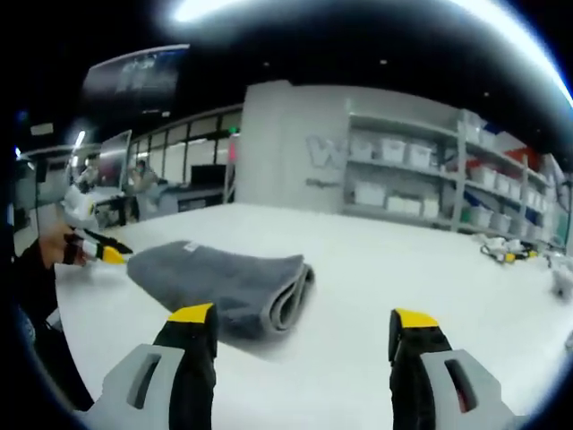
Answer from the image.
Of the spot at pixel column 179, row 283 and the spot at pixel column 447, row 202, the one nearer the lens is the spot at pixel column 179, row 283.
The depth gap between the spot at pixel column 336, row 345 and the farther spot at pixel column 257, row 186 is 270 centimeters.
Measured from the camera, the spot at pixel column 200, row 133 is 365 centimeters away.
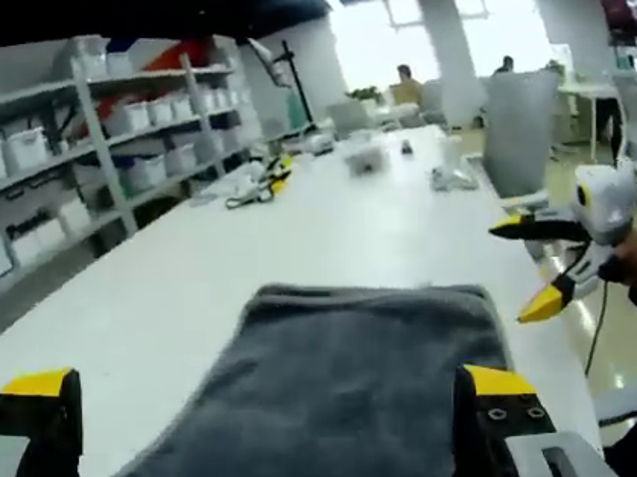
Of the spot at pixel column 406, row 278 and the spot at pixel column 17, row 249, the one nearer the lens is the spot at pixel column 406, row 278.
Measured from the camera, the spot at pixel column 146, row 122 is 249 centimeters away.
